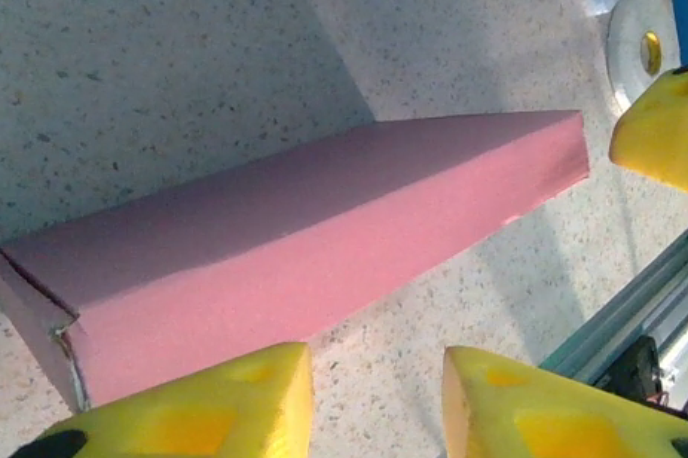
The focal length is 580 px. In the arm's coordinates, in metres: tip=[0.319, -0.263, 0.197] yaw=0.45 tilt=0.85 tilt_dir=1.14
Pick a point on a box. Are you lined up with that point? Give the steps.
Box: at (309, 238)
Going straight down, the gripper lands at: (224, 315)
Error right in the picture ≈ 0.023 m
Error up in the picture ≈ 0.016 m
Picture right, in the arm's axes = (cos(yaw), sin(yaw)) = (cos(0.45), sin(0.45)) = (0.900, 0.435)
Picture up, in the arm's axes = (-sin(yaw), cos(yaw)) = (-0.435, 0.900)
Move = error right × picture right + error up × picture up = 0.023 × (0.900, 0.435) + 0.016 × (-0.435, 0.900) = (0.014, 0.024) m
New position = tip + move = (0.319, -0.263) + (0.014, 0.024) = (0.333, -0.239) m
Length of the move = √(0.014² + 0.024²) = 0.028 m
Lined up (within 0.02 m)? 0.028 ≥ 0.02, so no
